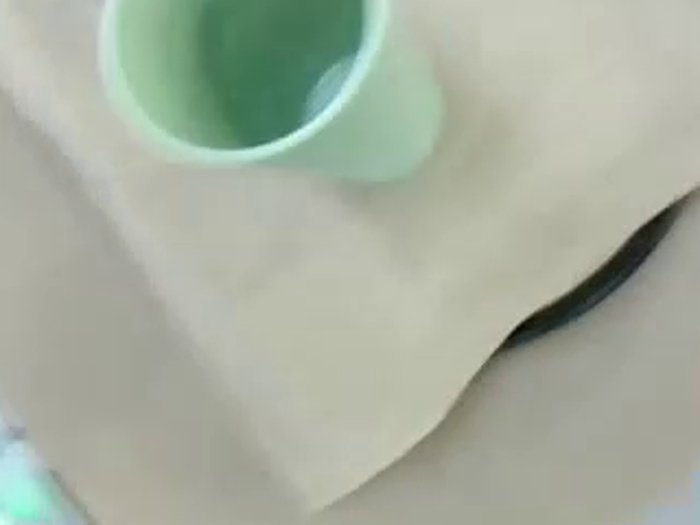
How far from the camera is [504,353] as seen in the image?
0.36 m

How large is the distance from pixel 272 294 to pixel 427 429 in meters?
0.10

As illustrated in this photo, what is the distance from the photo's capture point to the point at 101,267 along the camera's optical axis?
42.4cm

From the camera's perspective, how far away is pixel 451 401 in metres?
0.35

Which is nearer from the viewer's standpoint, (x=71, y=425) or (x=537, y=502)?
(x=537, y=502)

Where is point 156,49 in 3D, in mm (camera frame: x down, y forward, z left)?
(-72, 254, 64)

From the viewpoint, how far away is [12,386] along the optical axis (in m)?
0.44

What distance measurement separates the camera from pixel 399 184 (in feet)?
1.21

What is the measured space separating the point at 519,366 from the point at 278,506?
0.14 metres

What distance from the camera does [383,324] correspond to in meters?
0.37

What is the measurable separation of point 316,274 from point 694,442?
195mm

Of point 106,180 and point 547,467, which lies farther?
point 106,180

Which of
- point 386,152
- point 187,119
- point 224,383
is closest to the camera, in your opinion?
point 187,119

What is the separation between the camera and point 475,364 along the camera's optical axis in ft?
1.15

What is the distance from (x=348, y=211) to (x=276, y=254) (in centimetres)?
4.1

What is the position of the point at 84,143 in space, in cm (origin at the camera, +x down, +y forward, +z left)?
(-6.7, 40.8, 14.1)

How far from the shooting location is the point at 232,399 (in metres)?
0.40

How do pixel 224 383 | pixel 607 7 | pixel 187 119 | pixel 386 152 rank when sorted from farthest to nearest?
1. pixel 224 383
2. pixel 607 7
3. pixel 386 152
4. pixel 187 119

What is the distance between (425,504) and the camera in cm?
37.2

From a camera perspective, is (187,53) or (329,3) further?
(329,3)

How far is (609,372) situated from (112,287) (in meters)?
0.26

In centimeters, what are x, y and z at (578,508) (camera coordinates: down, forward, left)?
(11.4, 35.1, -10.9)

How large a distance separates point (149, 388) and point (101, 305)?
0.178ft
